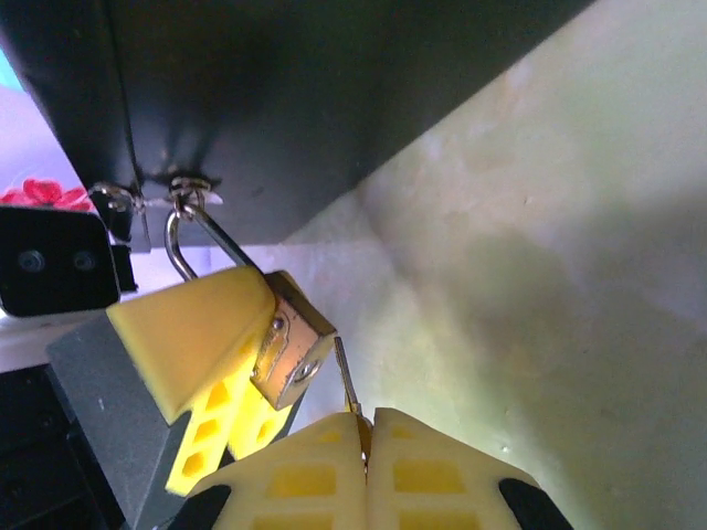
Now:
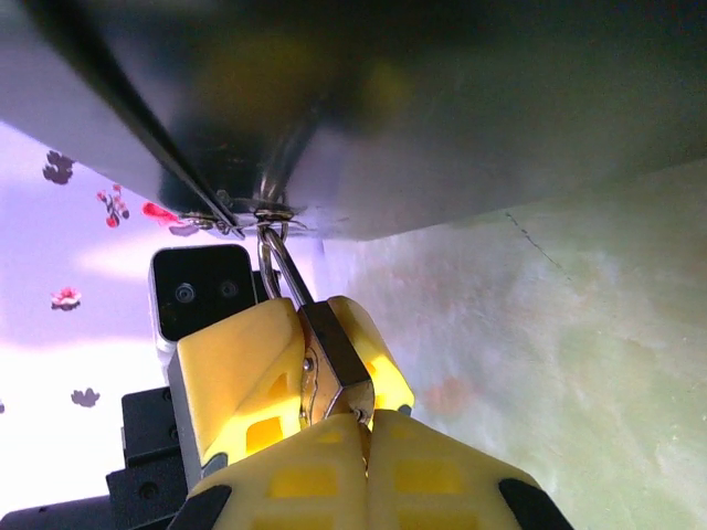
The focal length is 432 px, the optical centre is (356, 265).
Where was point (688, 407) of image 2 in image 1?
[495, 255]
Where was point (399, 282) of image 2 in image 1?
[270, 258]
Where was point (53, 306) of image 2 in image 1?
out of view
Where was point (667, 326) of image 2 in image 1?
[478, 179]
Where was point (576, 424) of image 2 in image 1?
[410, 329]
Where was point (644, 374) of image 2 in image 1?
[462, 241]
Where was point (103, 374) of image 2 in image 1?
out of view
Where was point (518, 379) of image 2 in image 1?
[365, 307]
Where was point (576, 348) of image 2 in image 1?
[410, 245]
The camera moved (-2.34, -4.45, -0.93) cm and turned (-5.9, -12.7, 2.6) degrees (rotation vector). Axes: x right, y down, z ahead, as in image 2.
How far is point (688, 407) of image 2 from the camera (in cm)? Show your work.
In image 1: (495, 255)
Lens distortion: small
With the camera's turn undone = (495, 255) rotated by (5.9, 12.7, -2.6) degrees = (611, 197)
Shift in y = 197 − 407 = -210 px
Pixels from centre = 197 − 265 = -68 px
Depth = (focal length × move down − pixels from centre × move ahead) / shift = (432 × (-4.45) − (-68) × (-0.93)) / (-210) = (-1922.4 − 63.24) / (-210) = -1985.64 / (-210) = 9.5 cm
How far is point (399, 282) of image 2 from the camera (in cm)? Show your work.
In image 1: (270, 258)
Lens distortion: small
With the camera's turn undone = (270, 258) rotated by (5.9, 12.7, -2.6) degrees = (365, 215)
Shift in y = 215 − 282 = -67 px
Pixels from centre = 215 − 265 = -50 px
Depth = (focal length × move down − pixels from centre × move ahead) / shift = (432 × (-4.45) − (-50) × (-0.93)) / (-67) = (-1922.4 − 46.5) / (-67) = -1968.9 / (-67) = 29.4 cm
